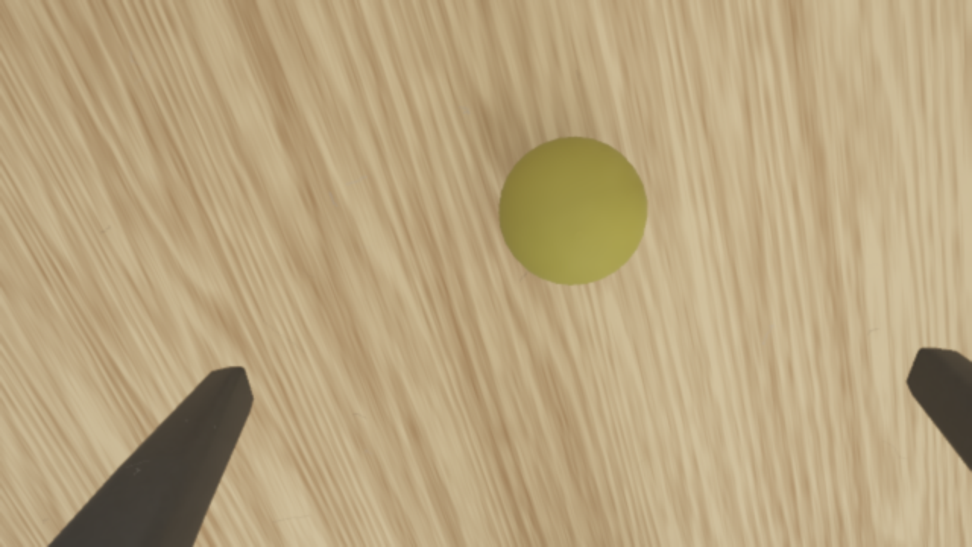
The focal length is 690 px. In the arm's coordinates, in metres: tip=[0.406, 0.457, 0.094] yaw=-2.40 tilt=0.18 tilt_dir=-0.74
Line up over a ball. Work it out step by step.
Ball: at (573, 210)
Where the gripper would land: (544, 198)
Gap right in the picture: about 0.007 m
Gap up in the picture: about -0.003 m
Picture right, in the arm's axes = (cos(yaw), sin(yaw)) = (cos(-2.40), sin(-2.40)) = (-0.737, -0.675)
Picture up, in the arm's axes = (-sin(yaw), cos(yaw)) = (0.675, -0.737)
Move = gap right * picture right + gap up * picture up = 0.007 * (-0.737, -0.675) + (-0.003) * (0.675, -0.737) = (-0.007, -0.003) m
Goal = tip + move = (0.406, 0.457) + (-0.007, -0.003) = (0.399, 0.454) m
Length of the move = sqrt((-0.007)^2 + (-0.003)^2) = 0.008 m
Lined up to begin with (within 0.02 m)? 0.008 < 0.02, so yes
